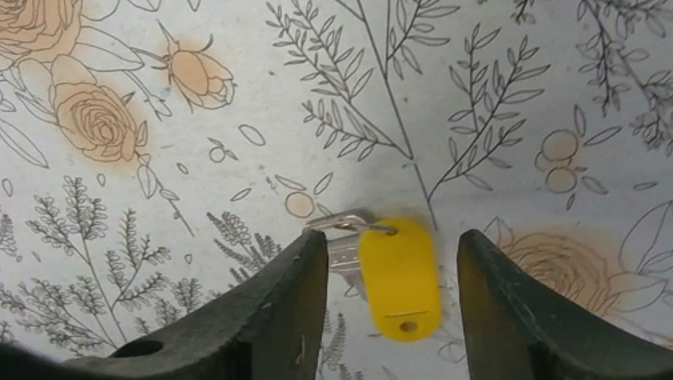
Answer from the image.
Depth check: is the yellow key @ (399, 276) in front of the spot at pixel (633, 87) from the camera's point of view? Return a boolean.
False

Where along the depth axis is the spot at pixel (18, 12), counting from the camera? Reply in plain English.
The distance between the lens and the spot at pixel (18, 12) is 6.5 inches.

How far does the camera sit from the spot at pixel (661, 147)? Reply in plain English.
Judging by eye, the spot at pixel (661, 147) is 5.5 inches from the camera.

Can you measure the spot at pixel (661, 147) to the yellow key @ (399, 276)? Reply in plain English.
A straight line from the spot at pixel (661, 147) to the yellow key @ (399, 276) would be 3.1 inches long.

